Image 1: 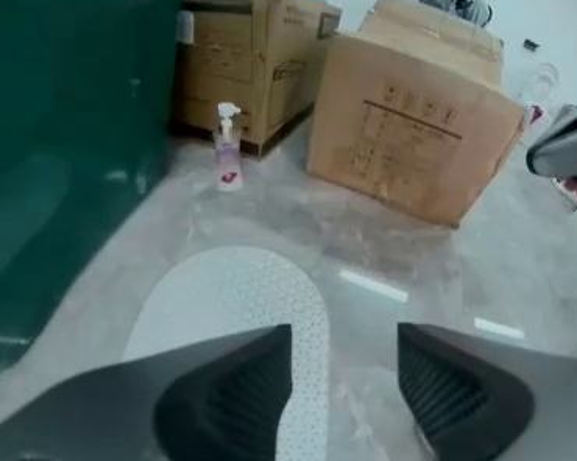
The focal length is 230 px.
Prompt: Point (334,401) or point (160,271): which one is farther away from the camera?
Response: That would be point (160,271).

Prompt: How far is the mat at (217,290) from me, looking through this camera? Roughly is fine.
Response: Its depth is about 0.50 metres.

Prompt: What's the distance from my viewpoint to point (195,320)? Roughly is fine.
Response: Somewhere near 0.45 metres.

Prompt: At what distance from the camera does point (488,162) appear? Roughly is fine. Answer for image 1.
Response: Its depth is about 0.46 metres.

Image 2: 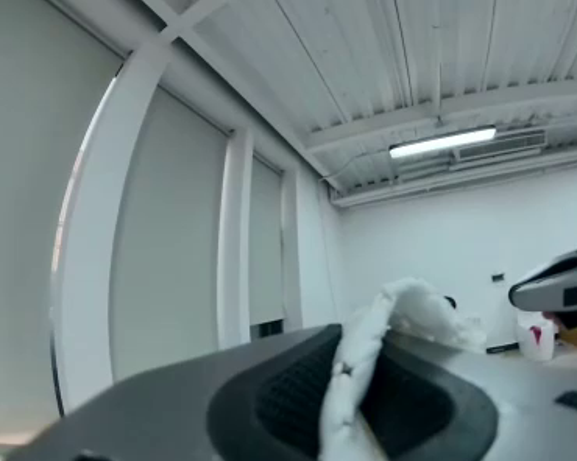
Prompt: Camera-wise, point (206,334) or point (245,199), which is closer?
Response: Point (206,334), by the look of it.

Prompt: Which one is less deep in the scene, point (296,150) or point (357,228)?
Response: Point (296,150) is closer to the camera.

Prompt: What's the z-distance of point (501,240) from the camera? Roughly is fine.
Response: Roughly 2.34 metres from the viewpoint.

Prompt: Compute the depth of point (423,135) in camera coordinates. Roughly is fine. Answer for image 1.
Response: Around 0.51 metres.

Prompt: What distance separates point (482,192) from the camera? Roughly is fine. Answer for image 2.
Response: Around 2.57 metres.

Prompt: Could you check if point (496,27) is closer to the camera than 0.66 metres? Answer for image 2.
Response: no

